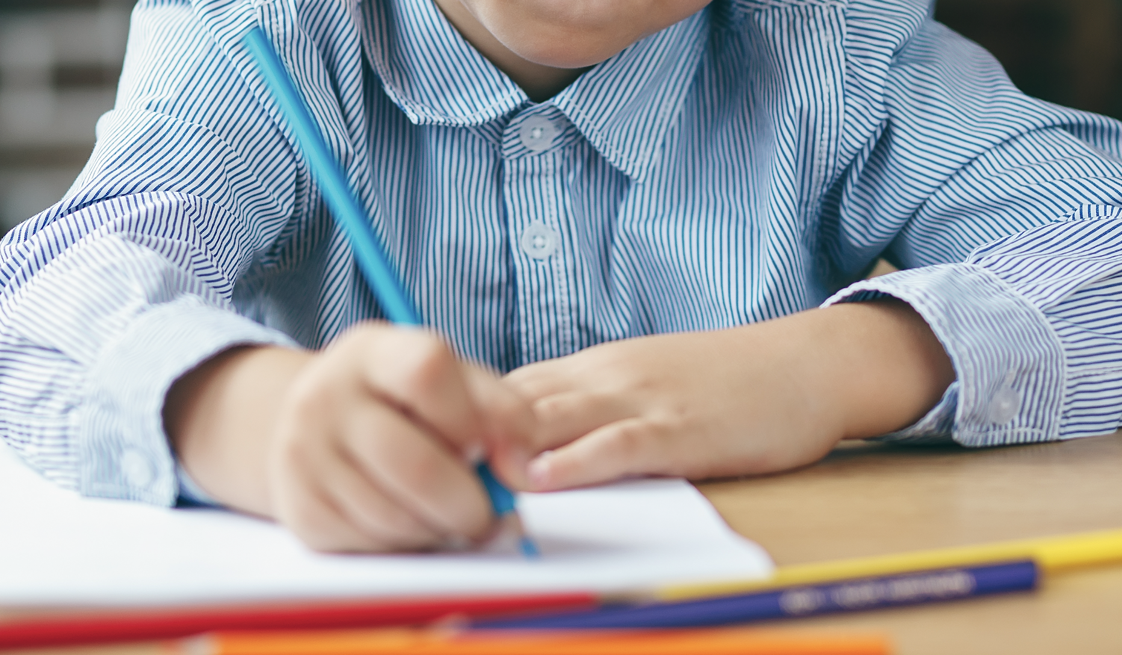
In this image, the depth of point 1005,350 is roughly 60.3 cm.
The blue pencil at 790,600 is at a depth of 41.5 cm.
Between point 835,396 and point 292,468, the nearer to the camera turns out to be point 292,468.
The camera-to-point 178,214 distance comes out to 62.2 cm.
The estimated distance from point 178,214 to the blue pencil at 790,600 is 32.6 cm.
